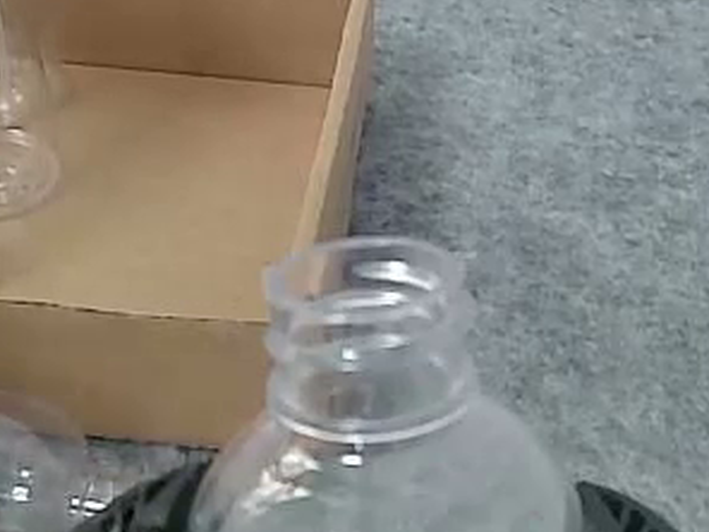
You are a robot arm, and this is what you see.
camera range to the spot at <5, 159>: 13 inches.
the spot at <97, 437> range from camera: 11 inches.
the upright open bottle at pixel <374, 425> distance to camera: 4 inches.
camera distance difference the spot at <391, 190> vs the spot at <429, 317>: 9 inches.
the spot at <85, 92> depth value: 14 inches.
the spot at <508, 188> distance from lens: 13 inches.
